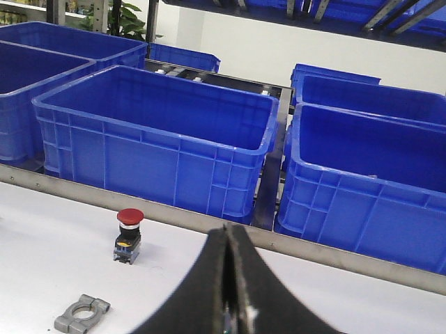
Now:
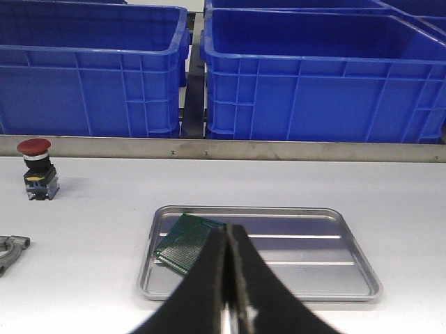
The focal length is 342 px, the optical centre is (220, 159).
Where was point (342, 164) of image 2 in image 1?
[409, 290]
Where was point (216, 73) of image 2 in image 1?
[297, 178]
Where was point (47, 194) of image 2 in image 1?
[129, 259]
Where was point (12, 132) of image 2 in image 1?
[111, 188]
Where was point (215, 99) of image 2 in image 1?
[291, 198]
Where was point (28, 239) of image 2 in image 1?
[109, 304]
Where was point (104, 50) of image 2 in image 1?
[204, 141]
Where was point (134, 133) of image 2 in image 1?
[210, 211]
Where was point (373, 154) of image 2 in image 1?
[444, 286]
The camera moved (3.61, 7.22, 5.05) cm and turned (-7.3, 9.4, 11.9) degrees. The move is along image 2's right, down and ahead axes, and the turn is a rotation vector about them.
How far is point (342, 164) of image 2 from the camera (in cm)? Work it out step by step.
In image 1: (409, 290)
Lens distortion: small
With the camera's turn undone = (409, 290) rotated by (7.3, -9.4, -11.9) degrees = (353, 203)
Shift in y = 203 - 164 = 39 px
Pixels from centre = 203 - 159 = 44 px
Depth = (focal length * move down - pixels from centre * move ahead) / shift = (342 * 7.22 - 44 * 5.05) / 39 = (2469.24 - 222.2) / 39 = 2247.04 / 39 = 57.6 cm
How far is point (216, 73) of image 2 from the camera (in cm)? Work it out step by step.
In image 1: (297, 178)
Lens distortion: small
With the camera's turn undone = (297, 178) rotated by (7.3, -9.4, -11.9) degrees = (238, 124)
Shift in y = 124 - 73 = 51 px
Pixels from centre = 124 - 159 = -35 px
Depth = (focal length * move down - pixels from centre * move ahead) / shift = (342 * 7.22 - (-35) * 5.05) / 51 = (2469.24 - (-176.75)) / 51 = 2645.99 / 51 = 51.9 cm
